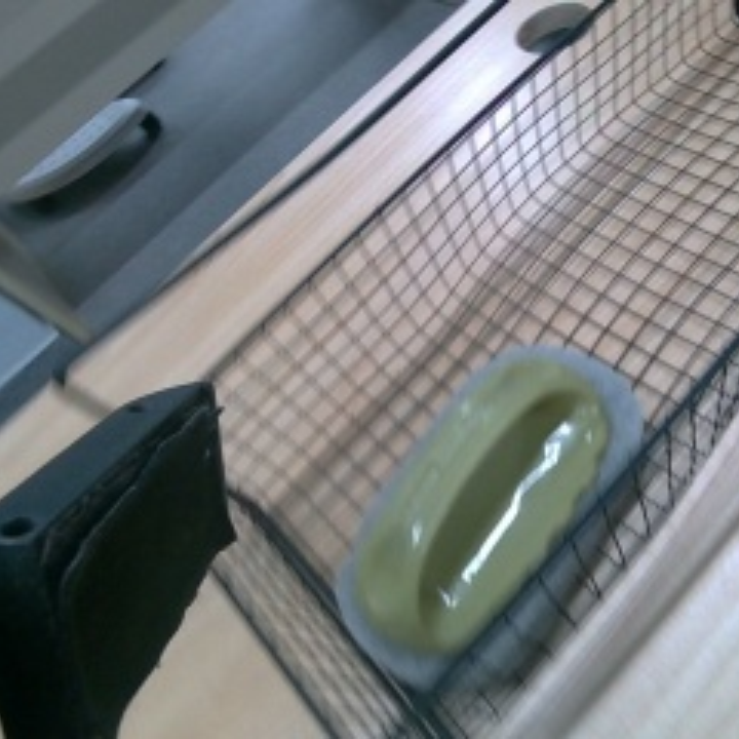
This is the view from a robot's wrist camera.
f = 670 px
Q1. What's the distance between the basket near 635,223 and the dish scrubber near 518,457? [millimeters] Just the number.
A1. 144

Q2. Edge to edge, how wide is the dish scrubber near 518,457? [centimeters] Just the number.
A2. 5.7

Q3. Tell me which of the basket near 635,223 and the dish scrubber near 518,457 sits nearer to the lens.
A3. dish scrubber

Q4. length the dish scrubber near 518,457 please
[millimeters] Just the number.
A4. 136

